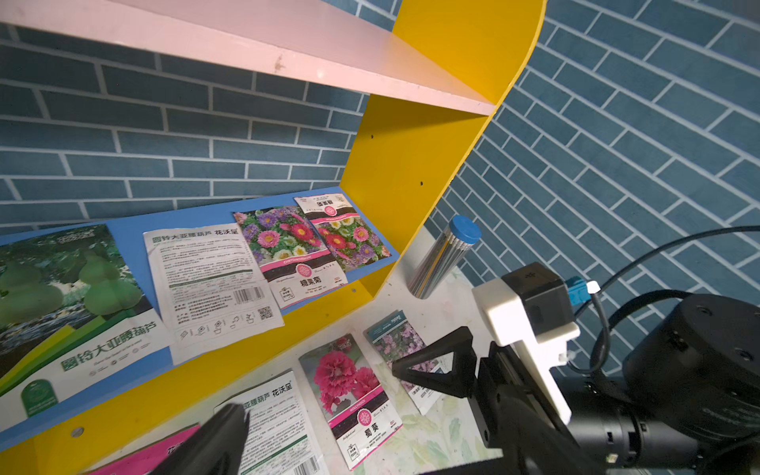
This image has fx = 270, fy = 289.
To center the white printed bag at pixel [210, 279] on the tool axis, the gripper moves 192 mm to the left and 81 mm down.
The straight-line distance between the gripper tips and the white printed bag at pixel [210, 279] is 295 mm.
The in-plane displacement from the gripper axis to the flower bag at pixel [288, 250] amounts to 122 mm to the left and 85 mm down.
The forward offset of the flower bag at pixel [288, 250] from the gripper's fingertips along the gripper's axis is 290 mm.
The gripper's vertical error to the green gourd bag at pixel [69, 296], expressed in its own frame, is 58 mm down.
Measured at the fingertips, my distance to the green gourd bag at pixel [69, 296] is 327 mm.
